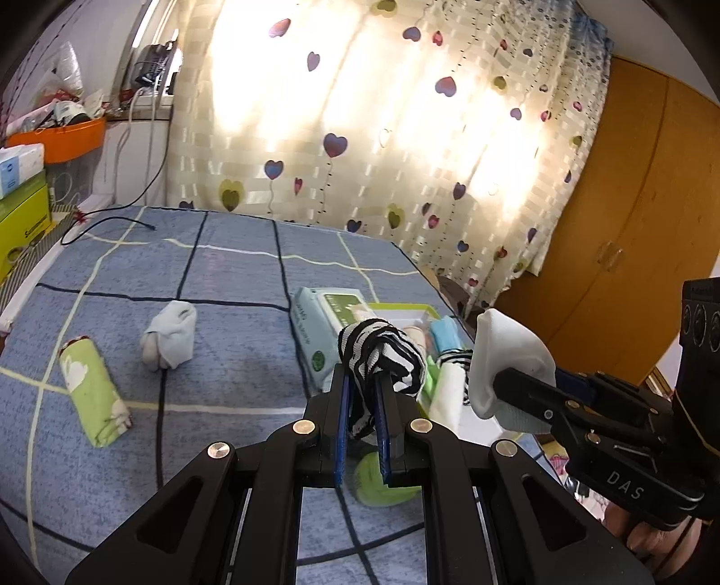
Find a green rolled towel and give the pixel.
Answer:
[95, 396]

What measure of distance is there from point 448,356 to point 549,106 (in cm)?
95.2

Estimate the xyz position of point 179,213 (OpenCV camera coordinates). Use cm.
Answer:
(-38.5, -19.2, 48.6)

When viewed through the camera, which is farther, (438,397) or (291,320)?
(291,320)

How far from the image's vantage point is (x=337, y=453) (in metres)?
0.072

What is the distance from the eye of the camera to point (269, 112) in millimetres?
483

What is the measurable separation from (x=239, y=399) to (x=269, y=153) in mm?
520

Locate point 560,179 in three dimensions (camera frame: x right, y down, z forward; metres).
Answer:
(0.762, -0.459, 0.757)

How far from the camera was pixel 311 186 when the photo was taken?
68.0cm

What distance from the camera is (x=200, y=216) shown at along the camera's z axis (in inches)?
19.82

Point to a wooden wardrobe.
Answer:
(630, 225)

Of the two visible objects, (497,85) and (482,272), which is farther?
(482,272)

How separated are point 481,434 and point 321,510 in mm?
245

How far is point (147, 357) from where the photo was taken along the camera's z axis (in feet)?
0.697

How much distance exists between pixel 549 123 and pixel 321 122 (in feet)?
2.652

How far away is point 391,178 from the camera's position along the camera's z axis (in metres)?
0.721

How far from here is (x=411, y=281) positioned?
1.987 feet

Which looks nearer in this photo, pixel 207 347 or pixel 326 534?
pixel 326 534

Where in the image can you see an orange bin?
(63,135)

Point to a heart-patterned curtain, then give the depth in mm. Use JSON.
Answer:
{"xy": [405, 135], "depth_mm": 637}

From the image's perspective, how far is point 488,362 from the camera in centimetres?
13.8

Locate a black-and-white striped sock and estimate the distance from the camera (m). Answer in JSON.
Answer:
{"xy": [383, 356], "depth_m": 0.111}
